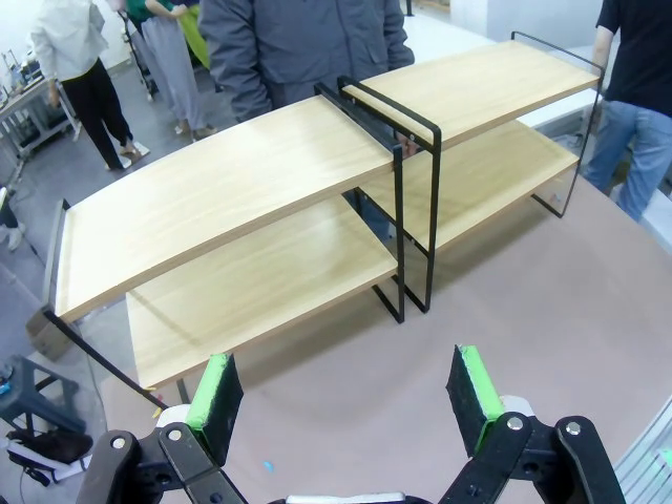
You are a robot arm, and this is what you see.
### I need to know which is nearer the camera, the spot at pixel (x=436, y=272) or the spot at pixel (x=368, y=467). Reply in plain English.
the spot at pixel (x=368, y=467)

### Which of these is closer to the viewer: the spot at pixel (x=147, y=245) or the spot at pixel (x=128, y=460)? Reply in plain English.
Going with the spot at pixel (x=128, y=460).

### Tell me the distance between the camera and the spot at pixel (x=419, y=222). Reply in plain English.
572 mm or so.

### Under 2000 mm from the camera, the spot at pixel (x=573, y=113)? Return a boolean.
true

